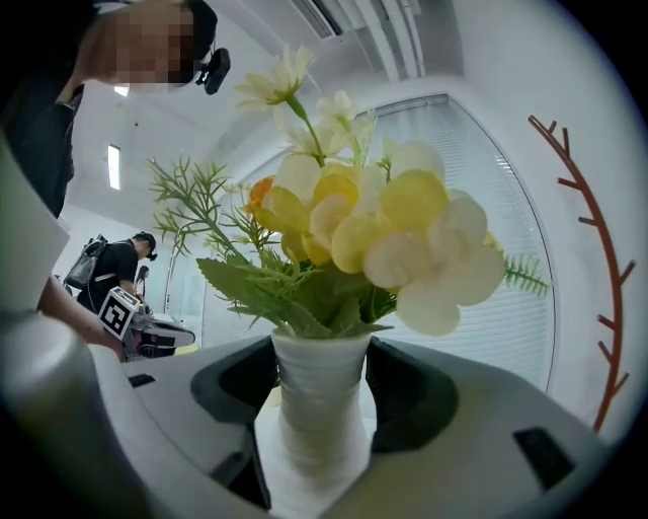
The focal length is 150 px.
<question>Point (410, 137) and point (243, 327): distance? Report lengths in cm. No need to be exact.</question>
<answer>140 cm</answer>
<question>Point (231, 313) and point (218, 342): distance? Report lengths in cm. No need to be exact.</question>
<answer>32 cm</answer>
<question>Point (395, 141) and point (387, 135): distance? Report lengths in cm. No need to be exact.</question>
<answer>8 cm</answer>
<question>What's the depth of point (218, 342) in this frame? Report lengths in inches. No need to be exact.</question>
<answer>38 in</answer>
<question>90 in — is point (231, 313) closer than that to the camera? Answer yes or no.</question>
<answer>yes</answer>
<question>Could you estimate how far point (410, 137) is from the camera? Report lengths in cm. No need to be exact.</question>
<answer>57 cm</answer>
